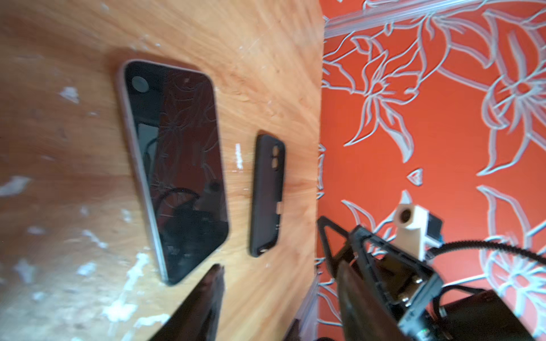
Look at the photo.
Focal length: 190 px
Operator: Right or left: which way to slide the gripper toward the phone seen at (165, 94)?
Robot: Left.
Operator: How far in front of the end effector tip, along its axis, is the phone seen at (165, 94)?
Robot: 7.3 cm.
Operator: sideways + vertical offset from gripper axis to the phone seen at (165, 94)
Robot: 7.4 cm left and 7.0 cm up.
